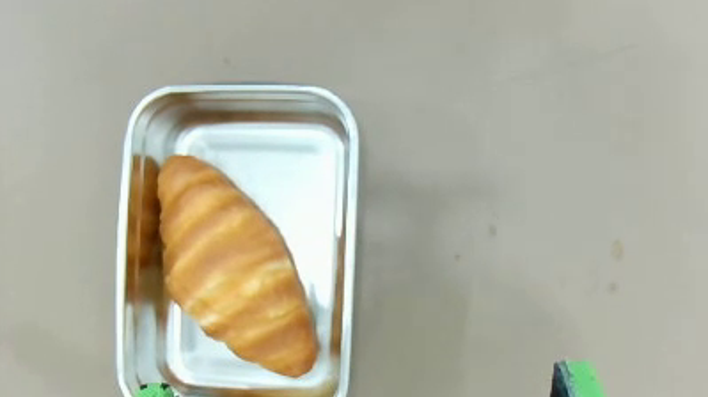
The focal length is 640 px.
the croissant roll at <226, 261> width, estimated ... 7.0 cm.
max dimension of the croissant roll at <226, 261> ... 13.0 cm.
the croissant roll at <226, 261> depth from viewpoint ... 34.8 cm.
